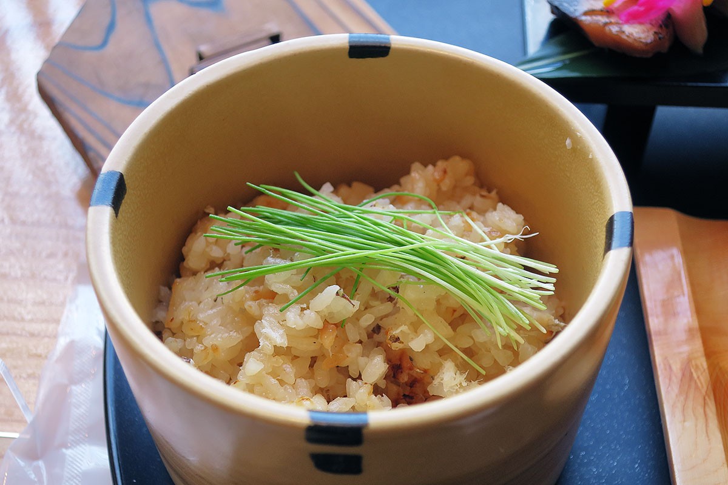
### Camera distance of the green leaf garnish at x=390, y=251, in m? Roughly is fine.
Close to 0.23 m.

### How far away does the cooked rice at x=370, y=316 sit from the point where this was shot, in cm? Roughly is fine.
24 cm, roughly.

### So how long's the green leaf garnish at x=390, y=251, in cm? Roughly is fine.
8 cm end to end.

